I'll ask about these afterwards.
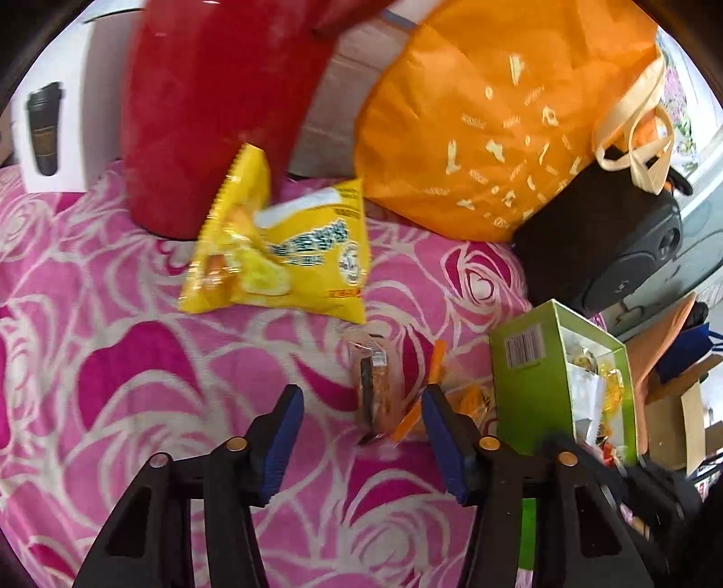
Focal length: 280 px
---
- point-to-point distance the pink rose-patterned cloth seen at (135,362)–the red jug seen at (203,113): 5.1 in.
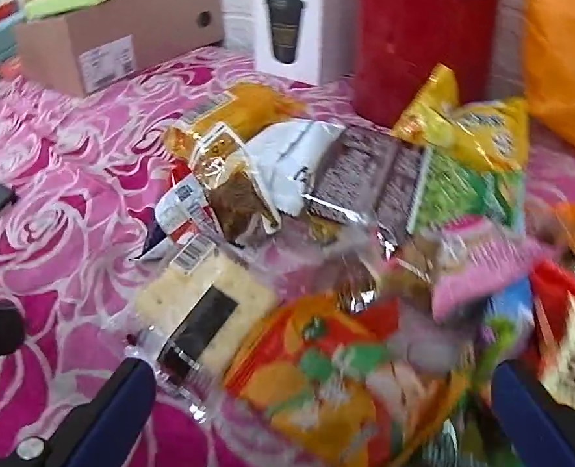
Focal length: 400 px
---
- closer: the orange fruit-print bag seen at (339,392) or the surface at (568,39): The orange fruit-print bag seen at (339,392).
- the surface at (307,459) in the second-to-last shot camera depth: 4.9 in.
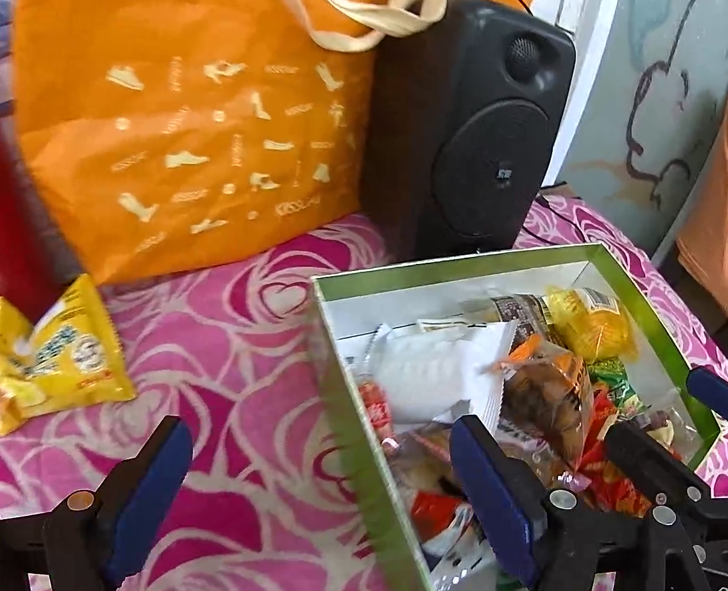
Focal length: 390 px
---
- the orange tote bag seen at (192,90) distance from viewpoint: 8.0 in.
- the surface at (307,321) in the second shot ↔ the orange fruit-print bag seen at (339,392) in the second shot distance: 1.4 in.
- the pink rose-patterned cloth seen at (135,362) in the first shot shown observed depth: 4.0 in.
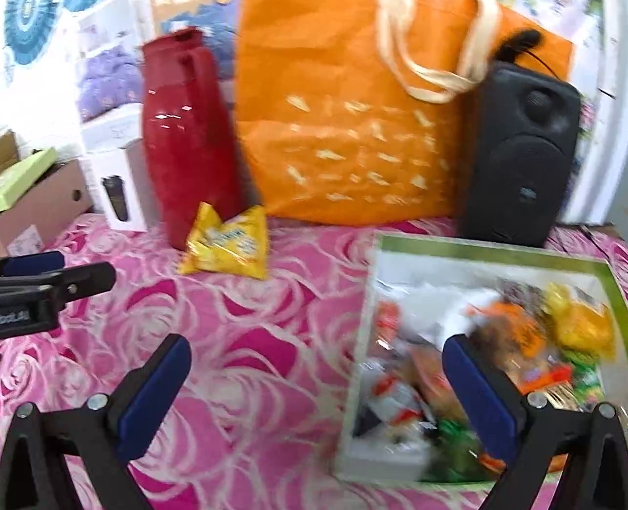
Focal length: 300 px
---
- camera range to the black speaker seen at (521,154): 8.7 in.
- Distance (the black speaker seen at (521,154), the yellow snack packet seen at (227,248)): 12.6 in.
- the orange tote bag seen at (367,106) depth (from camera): 11.8 in.
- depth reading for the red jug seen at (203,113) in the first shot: 3.7 in.
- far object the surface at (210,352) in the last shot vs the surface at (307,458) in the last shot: The surface at (210,352) in the last shot.
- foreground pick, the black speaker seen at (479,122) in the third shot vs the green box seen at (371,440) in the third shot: The green box.
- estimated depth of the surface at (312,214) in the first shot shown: 5.3 in.
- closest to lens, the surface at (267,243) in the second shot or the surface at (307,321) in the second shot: The surface at (307,321) in the second shot.
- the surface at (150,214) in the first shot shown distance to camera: 5.1 in.
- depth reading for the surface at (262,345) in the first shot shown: 5.5 in.
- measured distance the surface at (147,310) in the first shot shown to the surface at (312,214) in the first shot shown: 4.0 in.
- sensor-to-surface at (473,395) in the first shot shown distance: 6.3 in.
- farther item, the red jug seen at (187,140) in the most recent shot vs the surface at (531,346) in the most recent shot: The red jug seen at (187,140) in the most recent shot.
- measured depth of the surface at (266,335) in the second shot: 7.3 in.
